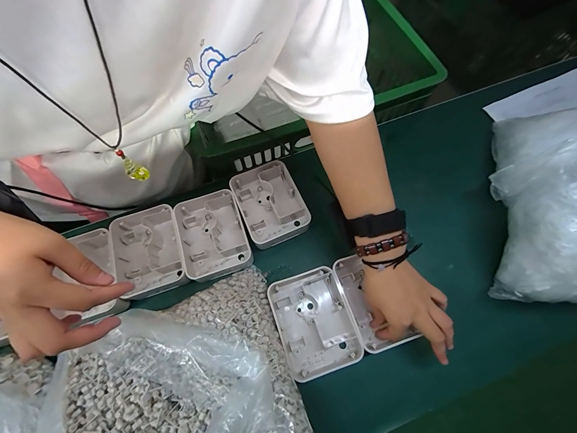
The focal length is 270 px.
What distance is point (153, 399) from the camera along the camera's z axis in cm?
31.5

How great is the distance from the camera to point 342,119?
0.921 feet

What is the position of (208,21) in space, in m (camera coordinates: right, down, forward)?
(-0.055, -0.135, 0.186)

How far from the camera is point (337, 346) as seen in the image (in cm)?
38.2

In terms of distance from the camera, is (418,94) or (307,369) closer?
(307,369)

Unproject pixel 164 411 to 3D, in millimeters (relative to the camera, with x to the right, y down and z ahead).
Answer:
(-143, 224, 310)

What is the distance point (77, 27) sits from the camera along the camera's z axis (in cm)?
15.6

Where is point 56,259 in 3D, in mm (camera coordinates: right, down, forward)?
(-181, 34, 210)

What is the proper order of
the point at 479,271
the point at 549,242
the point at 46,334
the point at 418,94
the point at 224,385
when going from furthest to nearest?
the point at 418,94 > the point at 479,271 > the point at 549,242 > the point at 224,385 > the point at 46,334

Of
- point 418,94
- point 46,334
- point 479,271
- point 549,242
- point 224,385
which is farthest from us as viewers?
point 418,94

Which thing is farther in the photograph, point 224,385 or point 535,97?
point 535,97

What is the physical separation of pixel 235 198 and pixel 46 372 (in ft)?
1.086

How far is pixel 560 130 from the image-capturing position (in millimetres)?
388

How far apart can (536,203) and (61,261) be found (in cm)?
52.9

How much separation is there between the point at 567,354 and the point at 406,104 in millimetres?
473

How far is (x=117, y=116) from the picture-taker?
210mm

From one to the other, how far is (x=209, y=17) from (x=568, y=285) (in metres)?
0.486

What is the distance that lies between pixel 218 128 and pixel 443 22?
1.296 meters

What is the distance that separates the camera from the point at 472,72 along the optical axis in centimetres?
131.2

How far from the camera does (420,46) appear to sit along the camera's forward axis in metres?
0.510

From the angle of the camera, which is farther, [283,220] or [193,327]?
[283,220]

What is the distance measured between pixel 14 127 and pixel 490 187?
23.02 inches

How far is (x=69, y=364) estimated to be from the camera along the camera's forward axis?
12.59 inches
